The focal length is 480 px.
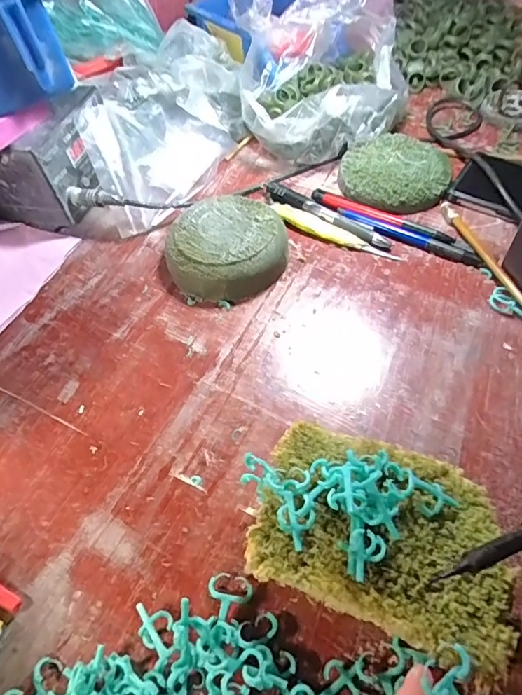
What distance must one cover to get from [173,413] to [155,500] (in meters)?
0.063

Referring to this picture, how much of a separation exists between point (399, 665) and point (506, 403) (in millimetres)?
182

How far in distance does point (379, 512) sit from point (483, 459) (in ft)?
0.359

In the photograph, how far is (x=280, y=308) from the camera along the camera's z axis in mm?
398

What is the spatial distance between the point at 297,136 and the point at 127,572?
41.4cm

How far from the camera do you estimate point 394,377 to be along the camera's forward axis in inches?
13.90

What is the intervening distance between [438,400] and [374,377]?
0.153ft

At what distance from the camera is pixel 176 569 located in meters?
0.285

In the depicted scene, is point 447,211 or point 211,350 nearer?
point 211,350

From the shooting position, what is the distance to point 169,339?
38.6 centimetres

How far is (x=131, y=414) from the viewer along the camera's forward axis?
34.7 centimetres

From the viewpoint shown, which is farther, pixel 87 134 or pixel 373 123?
pixel 373 123

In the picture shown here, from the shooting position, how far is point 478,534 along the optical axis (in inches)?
10.09

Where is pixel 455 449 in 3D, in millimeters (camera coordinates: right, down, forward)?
(128, 67, 318)

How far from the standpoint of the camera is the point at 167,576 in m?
0.283

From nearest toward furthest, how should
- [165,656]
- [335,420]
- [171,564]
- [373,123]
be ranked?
[165,656] < [171,564] < [335,420] < [373,123]

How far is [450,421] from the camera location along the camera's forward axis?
329 millimetres

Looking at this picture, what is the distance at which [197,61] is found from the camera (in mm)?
489

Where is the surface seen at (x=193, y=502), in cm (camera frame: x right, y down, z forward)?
(-4.4, 9.9, 30.7)

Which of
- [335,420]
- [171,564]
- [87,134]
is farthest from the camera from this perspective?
[87,134]

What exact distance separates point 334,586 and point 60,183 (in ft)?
1.315

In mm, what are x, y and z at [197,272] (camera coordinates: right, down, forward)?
(-52, -62, 394)

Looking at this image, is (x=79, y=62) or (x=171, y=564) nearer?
(x=171, y=564)
